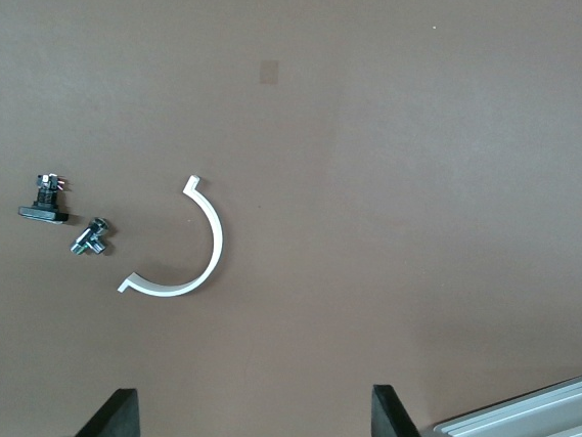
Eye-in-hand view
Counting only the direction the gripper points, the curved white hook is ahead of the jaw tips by 0.383 m.
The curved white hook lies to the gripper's left.
